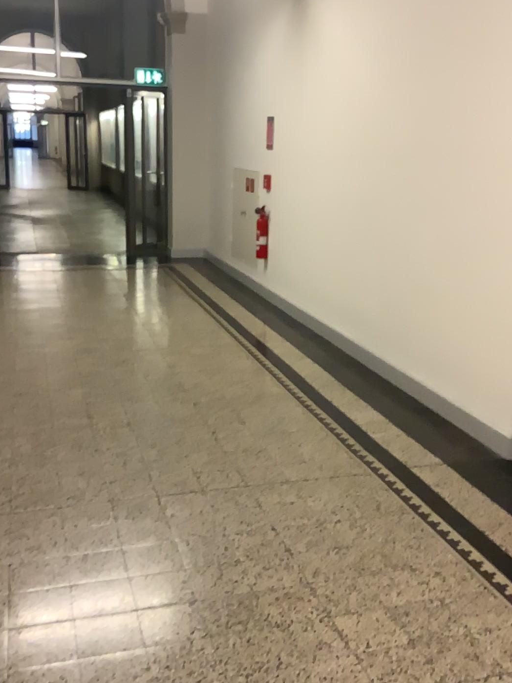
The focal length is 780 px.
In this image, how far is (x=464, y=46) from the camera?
407 centimetres

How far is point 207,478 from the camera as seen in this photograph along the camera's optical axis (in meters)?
3.59

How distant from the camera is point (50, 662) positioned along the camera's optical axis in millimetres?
2333

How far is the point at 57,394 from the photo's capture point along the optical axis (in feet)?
15.3

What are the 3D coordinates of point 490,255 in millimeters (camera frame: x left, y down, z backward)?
(-1189, -437, -3939)

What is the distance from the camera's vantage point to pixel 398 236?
16.2 feet

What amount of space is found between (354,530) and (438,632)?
27.7 inches

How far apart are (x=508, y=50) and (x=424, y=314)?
1.59m

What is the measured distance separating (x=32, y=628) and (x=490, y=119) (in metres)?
3.09

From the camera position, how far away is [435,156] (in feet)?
14.6

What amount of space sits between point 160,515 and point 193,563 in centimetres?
39

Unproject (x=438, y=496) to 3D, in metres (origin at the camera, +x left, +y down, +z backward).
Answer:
(-0.81, 0.69, -3.46)

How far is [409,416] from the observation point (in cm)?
446

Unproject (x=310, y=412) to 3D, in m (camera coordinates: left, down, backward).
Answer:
(-0.31, 0.40, -4.46)

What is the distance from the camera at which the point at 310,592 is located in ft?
8.90

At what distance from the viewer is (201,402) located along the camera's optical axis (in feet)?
15.1
